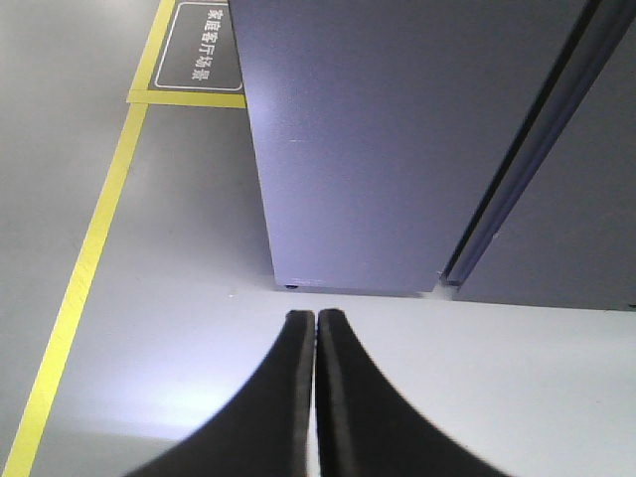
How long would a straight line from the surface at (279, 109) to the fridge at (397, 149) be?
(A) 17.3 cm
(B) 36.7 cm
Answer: A
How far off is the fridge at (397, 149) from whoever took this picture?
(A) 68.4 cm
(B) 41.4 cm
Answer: A
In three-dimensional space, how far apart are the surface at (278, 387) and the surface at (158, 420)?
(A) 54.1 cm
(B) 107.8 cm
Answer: B
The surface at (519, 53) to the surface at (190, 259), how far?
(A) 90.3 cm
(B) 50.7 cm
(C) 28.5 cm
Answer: A
